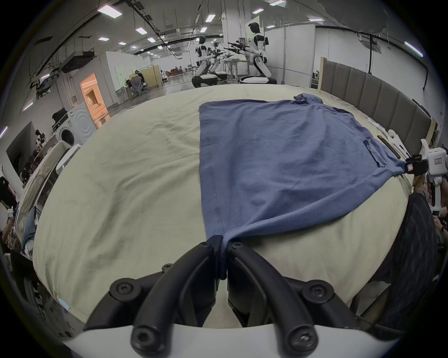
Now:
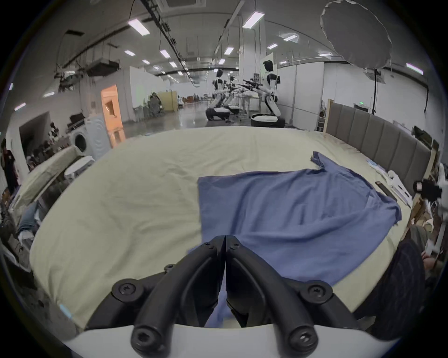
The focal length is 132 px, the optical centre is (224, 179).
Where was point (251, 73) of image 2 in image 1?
[236, 37]
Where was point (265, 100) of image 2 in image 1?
[253, 62]
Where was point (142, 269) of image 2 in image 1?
[126, 230]
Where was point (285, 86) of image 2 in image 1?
[274, 48]
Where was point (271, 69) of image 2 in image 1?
[257, 31]
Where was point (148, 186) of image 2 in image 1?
[134, 145]
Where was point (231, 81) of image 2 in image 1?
[215, 47]
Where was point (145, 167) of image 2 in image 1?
[131, 131]
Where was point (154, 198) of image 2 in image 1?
[140, 153]
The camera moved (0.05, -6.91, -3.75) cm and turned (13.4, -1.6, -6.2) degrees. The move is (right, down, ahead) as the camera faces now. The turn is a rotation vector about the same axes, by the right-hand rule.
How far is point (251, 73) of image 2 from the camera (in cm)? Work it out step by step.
In image 1: (236, 37)
Lens distortion: too large to triangulate
Depth ≈ 457.0 cm
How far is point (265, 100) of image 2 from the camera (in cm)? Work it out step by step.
In image 1: (253, 62)
Lens distortion: too large to triangulate
Depth ≈ 235.4 cm
